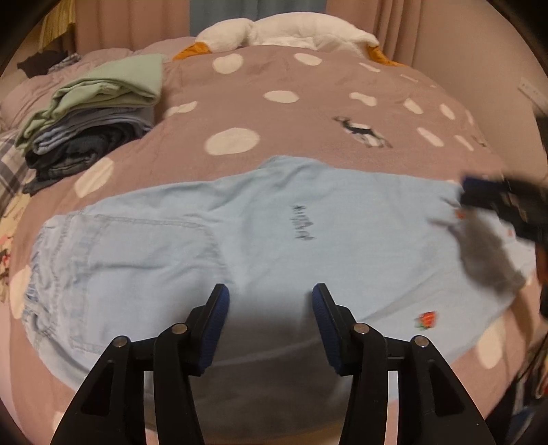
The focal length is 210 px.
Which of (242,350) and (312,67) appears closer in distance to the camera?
(242,350)

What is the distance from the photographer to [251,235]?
15.1 centimetres

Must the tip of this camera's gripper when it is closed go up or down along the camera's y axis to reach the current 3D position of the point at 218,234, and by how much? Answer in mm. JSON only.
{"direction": "up", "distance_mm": 34}

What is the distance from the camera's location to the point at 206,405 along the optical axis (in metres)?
0.085

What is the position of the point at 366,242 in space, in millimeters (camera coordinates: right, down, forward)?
(75, 7, 157)

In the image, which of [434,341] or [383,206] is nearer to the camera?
[434,341]

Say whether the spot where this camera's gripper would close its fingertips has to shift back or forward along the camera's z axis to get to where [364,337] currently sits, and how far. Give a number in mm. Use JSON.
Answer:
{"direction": "back", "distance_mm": 60}

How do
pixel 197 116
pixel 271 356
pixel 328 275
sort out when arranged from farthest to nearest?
1. pixel 197 116
2. pixel 328 275
3. pixel 271 356

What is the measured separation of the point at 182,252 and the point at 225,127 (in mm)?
211

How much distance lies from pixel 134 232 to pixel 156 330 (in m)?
0.069

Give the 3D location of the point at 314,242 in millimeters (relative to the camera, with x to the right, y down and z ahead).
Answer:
(31, 6, 154)

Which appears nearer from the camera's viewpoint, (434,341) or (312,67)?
(434,341)

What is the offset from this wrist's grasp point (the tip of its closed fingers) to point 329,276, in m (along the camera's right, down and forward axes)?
(0.039, -0.006, 0.009)

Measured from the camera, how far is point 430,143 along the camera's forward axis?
299 mm

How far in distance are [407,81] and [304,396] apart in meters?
0.792

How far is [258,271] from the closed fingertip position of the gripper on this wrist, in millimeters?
15

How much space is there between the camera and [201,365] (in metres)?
0.065

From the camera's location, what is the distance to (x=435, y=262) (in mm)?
148

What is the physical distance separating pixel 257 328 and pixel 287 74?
49.2 centimetres

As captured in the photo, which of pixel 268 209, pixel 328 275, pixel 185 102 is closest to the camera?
pixel 328 275

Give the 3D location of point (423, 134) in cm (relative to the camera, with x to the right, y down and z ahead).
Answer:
(31.2, -20.9, 32.2)

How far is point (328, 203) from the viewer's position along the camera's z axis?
6.92 inches

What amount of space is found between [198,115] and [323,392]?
373 millimetres

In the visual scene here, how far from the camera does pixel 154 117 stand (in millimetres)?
301

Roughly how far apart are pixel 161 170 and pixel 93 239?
12.5cm

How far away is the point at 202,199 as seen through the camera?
0.518 ft

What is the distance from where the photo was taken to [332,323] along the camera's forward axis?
8.3 cm
